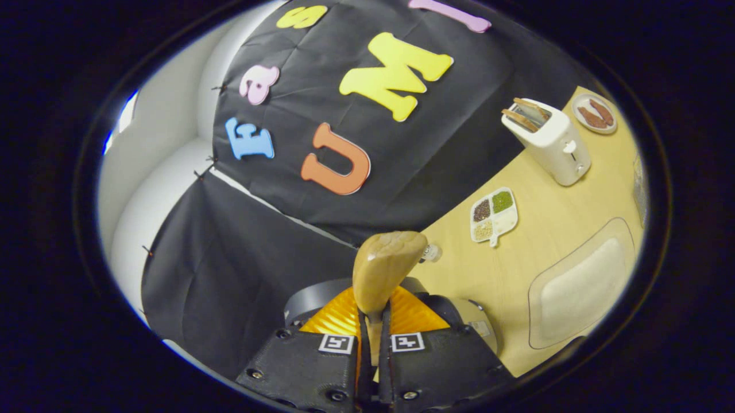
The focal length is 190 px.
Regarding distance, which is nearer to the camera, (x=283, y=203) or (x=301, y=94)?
(x=301, y=94)

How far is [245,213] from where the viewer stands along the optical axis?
2.732 feet

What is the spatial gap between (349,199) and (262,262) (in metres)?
0.62

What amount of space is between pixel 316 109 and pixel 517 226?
0.80 m

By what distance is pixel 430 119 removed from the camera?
1.736ft

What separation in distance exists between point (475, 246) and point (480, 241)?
0.095 feet

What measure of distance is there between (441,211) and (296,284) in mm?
832

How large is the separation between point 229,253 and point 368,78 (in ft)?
3.64

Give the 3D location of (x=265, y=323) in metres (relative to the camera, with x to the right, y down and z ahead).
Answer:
(-0.498, 0.617, 0.612)

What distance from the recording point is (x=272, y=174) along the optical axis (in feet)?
2.54

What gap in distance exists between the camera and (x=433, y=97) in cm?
47.3

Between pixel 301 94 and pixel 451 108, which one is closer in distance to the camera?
pixel 451 108

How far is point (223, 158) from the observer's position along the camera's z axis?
714 millimetres

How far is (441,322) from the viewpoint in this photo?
0.08m

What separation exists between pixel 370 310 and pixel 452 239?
1.862ft

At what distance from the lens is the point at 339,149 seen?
27.17 inches

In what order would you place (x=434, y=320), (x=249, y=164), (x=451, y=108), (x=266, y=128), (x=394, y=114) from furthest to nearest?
(x=249, y=164), (x=266, y=128), (x=394, y=114), (x=451, y=108), (x=434, y=320)

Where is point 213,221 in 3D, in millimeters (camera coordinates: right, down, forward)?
(-915, 76, 797)

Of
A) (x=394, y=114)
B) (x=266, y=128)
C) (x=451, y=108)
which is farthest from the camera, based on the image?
(x=266, y=128)

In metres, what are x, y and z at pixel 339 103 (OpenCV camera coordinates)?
(-0.108, -0.450, 0.569)

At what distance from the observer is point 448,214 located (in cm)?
68.5

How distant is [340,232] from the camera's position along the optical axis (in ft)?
3.03

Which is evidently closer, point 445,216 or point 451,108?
point 451,108
